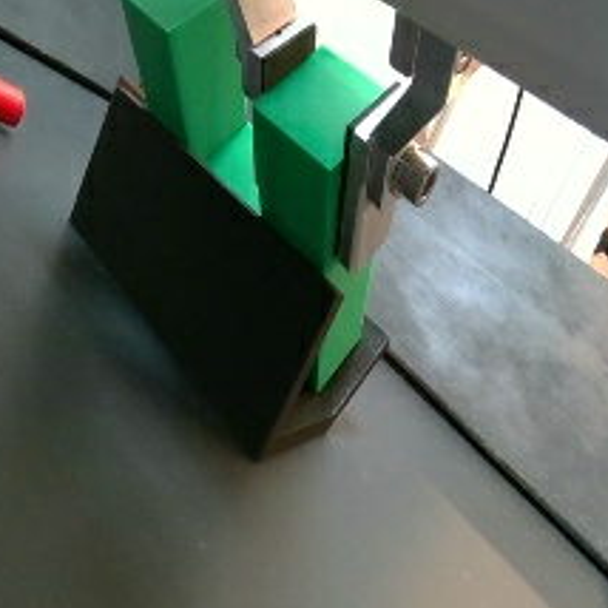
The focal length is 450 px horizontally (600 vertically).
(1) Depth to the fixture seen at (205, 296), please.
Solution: The camera is 15 centimetres from the fixture seen at (205, 296).
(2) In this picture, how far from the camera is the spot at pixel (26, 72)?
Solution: Around 35 centimetres.
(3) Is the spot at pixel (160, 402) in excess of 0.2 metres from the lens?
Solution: no
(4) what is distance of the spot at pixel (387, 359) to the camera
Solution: I'd say 37 centimetres.
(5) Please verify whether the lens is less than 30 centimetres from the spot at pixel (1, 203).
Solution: yes
